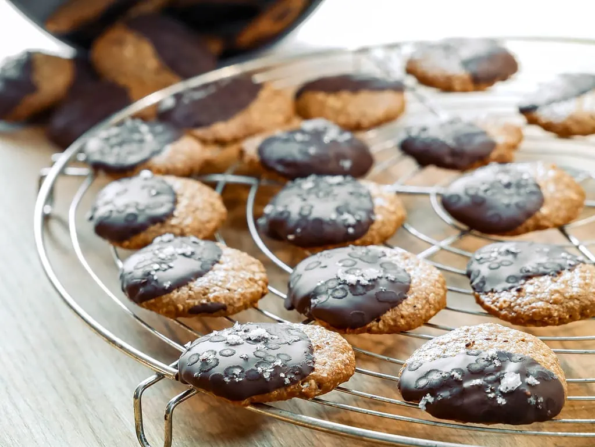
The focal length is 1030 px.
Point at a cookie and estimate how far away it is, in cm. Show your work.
Location: (267, 362)
Opposite edges: (178, 365), (354, 358)
Size in pixels = sqrt((354 - 178)^2 + (365 - 358)^2) = 176 px
True size: about 6.3 cm
Distance from the camera = focal length * true size / size in pixels = 1030 * 6.3 / 176 = 36.9 cm
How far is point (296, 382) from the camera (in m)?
0.364
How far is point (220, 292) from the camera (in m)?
0.416
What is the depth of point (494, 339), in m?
0.377
